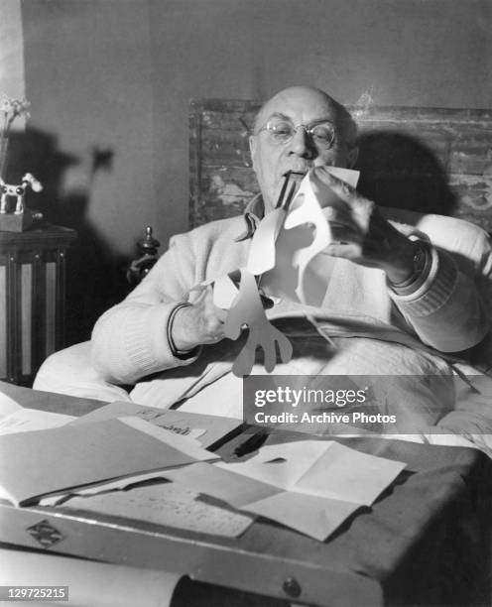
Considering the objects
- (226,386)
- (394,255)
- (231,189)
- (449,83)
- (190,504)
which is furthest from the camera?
(231,189)

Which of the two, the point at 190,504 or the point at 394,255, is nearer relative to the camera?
the point at 190,504

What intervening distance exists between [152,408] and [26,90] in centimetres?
112

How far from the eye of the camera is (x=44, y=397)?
0.89 metres

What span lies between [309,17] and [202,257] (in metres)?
0.59

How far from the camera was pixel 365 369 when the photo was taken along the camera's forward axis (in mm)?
1043

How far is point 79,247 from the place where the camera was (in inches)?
68.5

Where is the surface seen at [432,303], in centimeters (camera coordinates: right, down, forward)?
(29, 0, 96)

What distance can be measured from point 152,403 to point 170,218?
0.67 m

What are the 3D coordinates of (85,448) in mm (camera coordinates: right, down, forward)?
(-174, 158, 685)

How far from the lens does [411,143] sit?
141 centimetres

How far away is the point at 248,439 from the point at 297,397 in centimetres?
29

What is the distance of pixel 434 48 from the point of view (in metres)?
1.28

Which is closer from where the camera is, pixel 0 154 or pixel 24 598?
pixel 24 598

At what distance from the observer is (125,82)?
158cm

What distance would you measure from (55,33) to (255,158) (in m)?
0.71

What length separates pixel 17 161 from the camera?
1729 mm

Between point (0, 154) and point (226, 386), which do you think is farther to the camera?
point (0, 154)

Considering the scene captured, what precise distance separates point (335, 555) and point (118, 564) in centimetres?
21

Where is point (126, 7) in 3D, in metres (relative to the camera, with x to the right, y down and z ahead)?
(-0.26, -0.64, 1.36)

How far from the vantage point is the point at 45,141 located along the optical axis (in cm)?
173

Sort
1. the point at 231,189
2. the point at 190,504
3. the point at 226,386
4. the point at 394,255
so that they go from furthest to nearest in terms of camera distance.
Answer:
1. the point at 231,189
2. the point at 226,386
3. the point at 394,255
4. the point at 190,504

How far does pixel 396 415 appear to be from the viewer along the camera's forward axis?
1.02 meters
